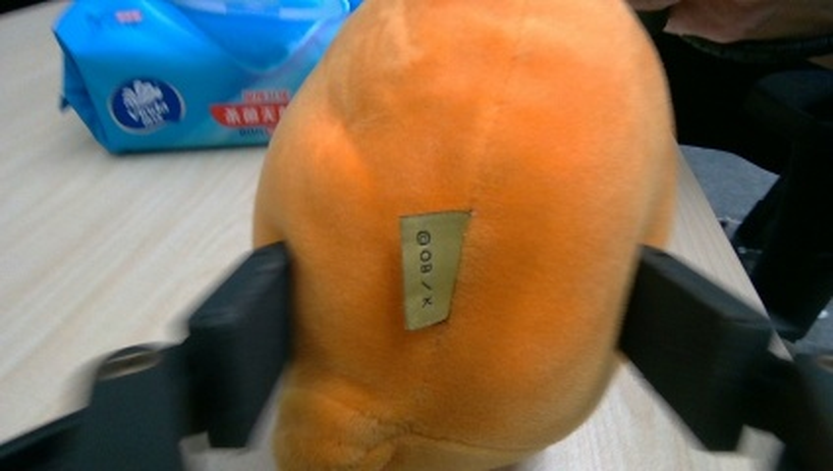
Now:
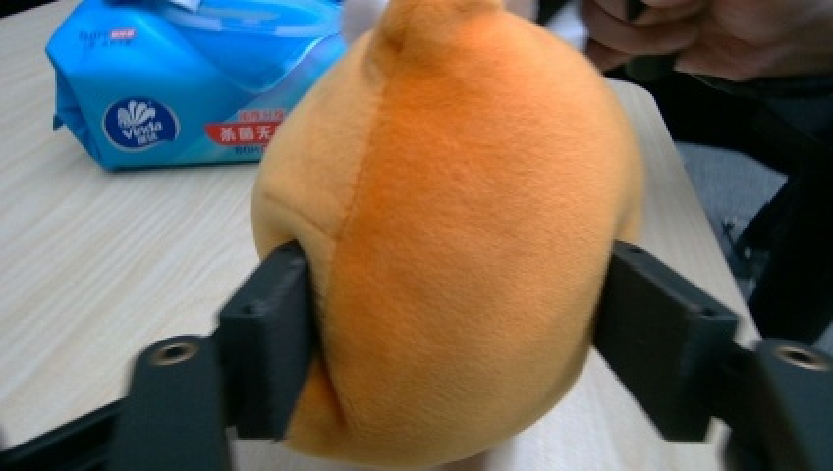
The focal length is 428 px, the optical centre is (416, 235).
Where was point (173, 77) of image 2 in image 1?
[179, 58]
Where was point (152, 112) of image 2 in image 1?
[157, 93]
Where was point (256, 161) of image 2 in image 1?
[260, 145]
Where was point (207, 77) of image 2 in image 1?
[212, 58]
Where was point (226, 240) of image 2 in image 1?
[233, 216]
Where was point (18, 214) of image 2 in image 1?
[25, 195]
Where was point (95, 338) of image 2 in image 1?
[105, 307]
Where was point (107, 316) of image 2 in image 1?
[116, 287]
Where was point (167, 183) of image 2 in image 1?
[173, 165]
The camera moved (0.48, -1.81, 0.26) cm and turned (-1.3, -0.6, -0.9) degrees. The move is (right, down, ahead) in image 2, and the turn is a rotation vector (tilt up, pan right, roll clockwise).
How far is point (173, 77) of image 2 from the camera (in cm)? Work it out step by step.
Same point in image 1: (179, 58)
Lens distortion: small
Corrected for the turn = (179, 58) rotated by (1.3, 0.6, 0.9) degrees = (185, 44)
Parallax in y = 44 - 77 = -33 px
Pixels from centre = 44 - 235 = -191 px
Depth = (focal length * move down - pixels from centre * move ahead) / parallax = (428 * (-1.81) - (-191) * 0.26) / (-33) = (-774.68 - (-49.66)) / (-33) = -725.02 / (-33) = 22.0 cm
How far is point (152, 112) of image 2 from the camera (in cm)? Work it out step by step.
Same point in image 1: (157, 93)
Lens distortion: small
Corrected for the turn = (157, 93) rotated by (1.3, 0.6, 0.9) degrees = (163, 79)
Parallax in y = 79 - 112 = -33 px
Pixels from centre = 79 - 235 = -156 px
Depth = (focal length * move down - pixels from centre * move ahead) / parallax = (428 * (-1.81) - (-156) * 0.26) / (-33) = (-774.68 - (-40.56)) / (-33) = -734.12 / (-33) = 22.2 cm
